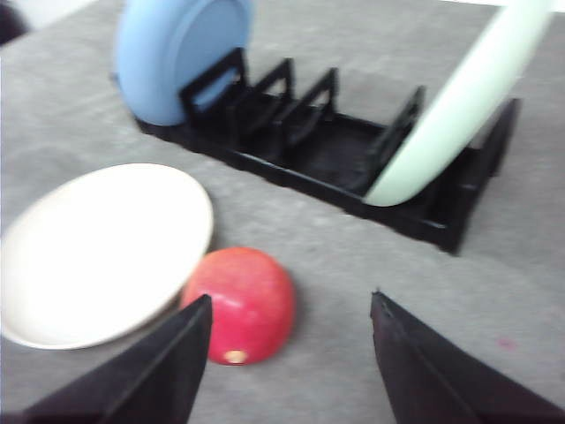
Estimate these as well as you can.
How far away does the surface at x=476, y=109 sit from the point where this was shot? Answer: 22.2 cm from the camera.
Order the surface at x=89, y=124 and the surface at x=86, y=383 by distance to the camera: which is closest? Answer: The surface at x=86, y=383 is the nearer one.
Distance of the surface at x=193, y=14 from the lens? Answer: Roughly 36.0 cm from the viewpoint.
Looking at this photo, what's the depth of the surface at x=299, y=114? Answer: About 38.2 cm from the camera.
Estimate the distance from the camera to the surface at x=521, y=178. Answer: Roughly 37.2 cm.
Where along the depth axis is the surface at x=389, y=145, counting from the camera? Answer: The depth is 34.6 cm.
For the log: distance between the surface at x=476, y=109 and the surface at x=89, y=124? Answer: Best guess: 48.9 cm.
